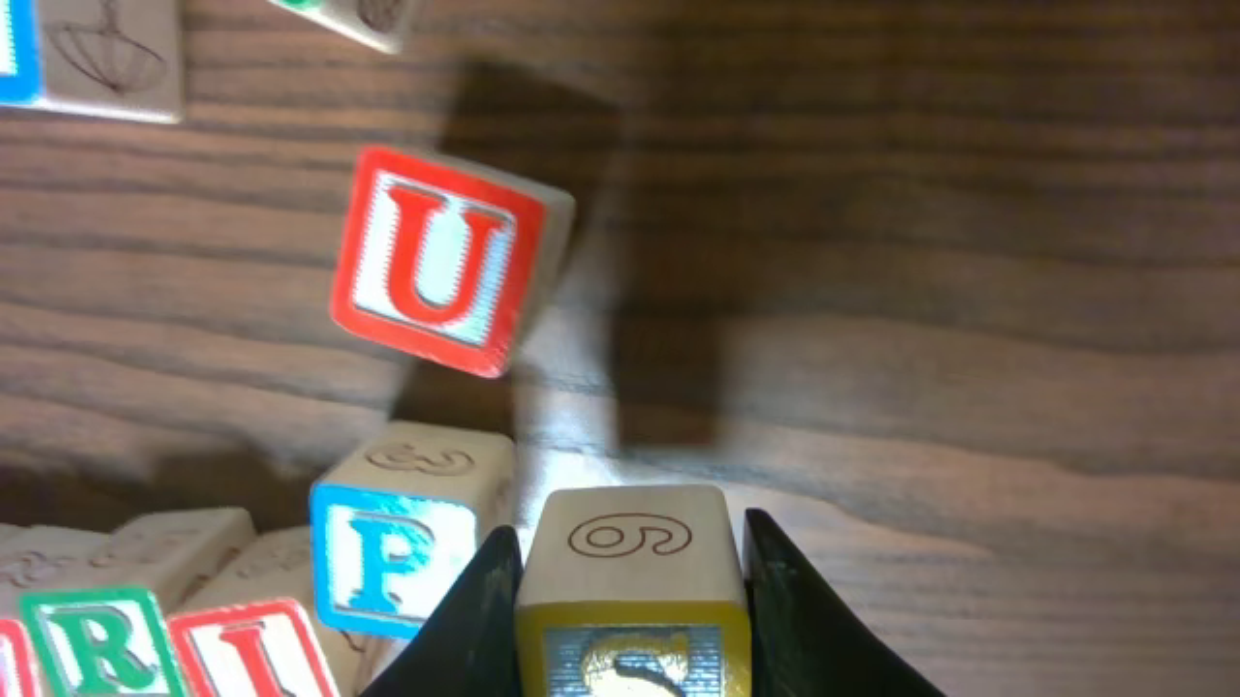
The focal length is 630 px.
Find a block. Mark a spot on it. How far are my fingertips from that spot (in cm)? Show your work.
Where the fingertips would meet: at (612, 576), depth ≈ 9.5 cm
Block: at (630, 599), depth ≈ 7.7 cm
Ahead = object depth − fingertip depth = 7.7 − 9.5 = -1.8 cm
Right of the fingertips ≈ 0.2 cm
Down from the fingertips ≈ -0.4 cm
Total distance = √(ahead² + right² + down²) = √((-1.8)² + 0.2² + (-0.4)²) = 1.9 cm
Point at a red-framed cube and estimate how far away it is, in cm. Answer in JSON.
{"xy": [247, 645], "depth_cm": 12.0}
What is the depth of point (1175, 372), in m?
0.12
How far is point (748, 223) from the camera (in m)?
0.12
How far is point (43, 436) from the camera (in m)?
0.15
